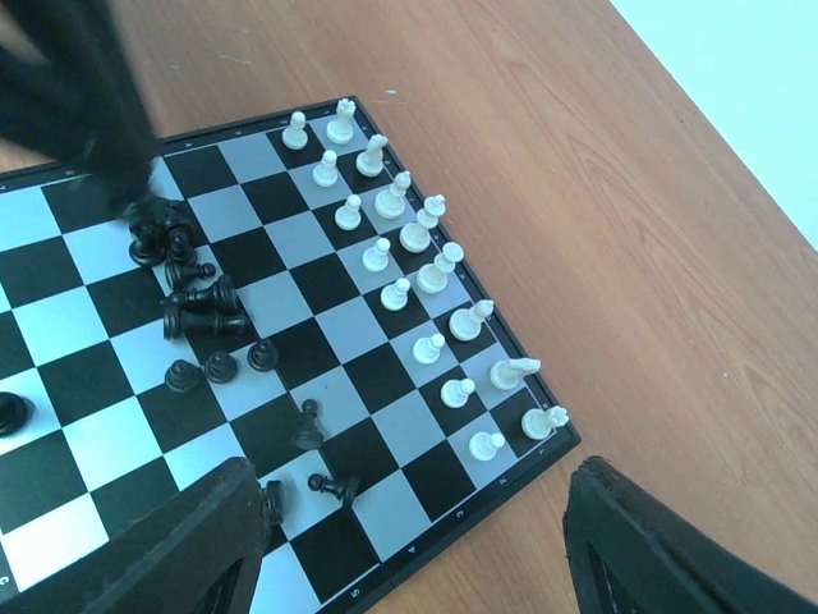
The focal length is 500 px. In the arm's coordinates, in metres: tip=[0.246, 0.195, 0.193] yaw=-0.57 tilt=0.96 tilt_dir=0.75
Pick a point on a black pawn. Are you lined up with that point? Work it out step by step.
Black pawn: at (220, 367)
Spot straight below the gripper: (298, 524)
Offset right in the image ≈ -0.046 m
Offset up in the image ≈ 0.067 m
Image right, in the arm's axes = (cos(yaw), sin(yaw)) = (cos(-0.57), sin(-0.57)) = (0.842, -0.540)
Image up, in the arm's axes = (-sin(yaw), cos(yaw)) = (0.540, 0.842)
Move = offset right × image right + offset up × image up = -0.046 × (0.842, -0.540) + 0.067 × (0.540, 0.842) = (-0.003, 0.081) m
New position = tip + move = (0.246, 0.195) + (-0.003, 0.081) = (0.243, 0.276) m
Distance to move = √((-0.003)² + 0.081²) = 0.081 m
Lined up (within 0.02 m)? 0.081 ≥ 0.02, so no
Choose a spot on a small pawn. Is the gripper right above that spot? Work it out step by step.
Small pawn: at (294, 137)
Spot straight below the gripper: (298, 524)
Offset right in the image ≈ -0.030 m
Offset up in the image ≈ 0.224 m
Image right, in the arm's axes = (cos(yaw), sin(yaw)) = (cos(-0.57), sin(-0.57)) = (0.842, -0.540)
Image up, in the arm's axes = (-sin(yaw), cos(yaw)) = (0.540, 0.842)
Move = offset right × image right + offset up × image up = -0.030 × (0.842, -0.540) + 0.224 × (0.540, 0.842) = (0.096, 0.205) m
New position = tip + move = (0.246, 0.195) + (0.096, 0.205) = (0.342, 0.400) m
Distance to move = √(0.096² + 0.205²) = 0.226 m
Lined up (within 0.02 m)? 0.226 ≥ 0.02, so no
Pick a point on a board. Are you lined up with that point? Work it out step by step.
Board: at (111, 444)
Spot straight below the gripper: (298, 524)
Offset right in the image ≈ -0.087 m
Offset up in the image ≈ 0.030 m
Image right, in the arm's axes = (cos(yaw), sin(yaw)) = (cos(-0.57), sin(-0.57)) = (0.842, -0.540)
Image up, in the arm's axes = (-sin(yaw), cos(yaw)) = (0.540, 0.842)
Move = offset right × image right + offset up × image up = -0.087 × (0.842, -0.540) + 0.030 × (0.540, 0.842) = (-0.057, 0.072) m
New position = tip + move = (0.246, 0.195) + (-0.057, 0.072) = (0.189, 0.267) m
Distance to move = √((-0.057)² + 0.072²) = 0.092 m
Lined up (within 0.02 m)? 0.092 ≥ 0.02, so no
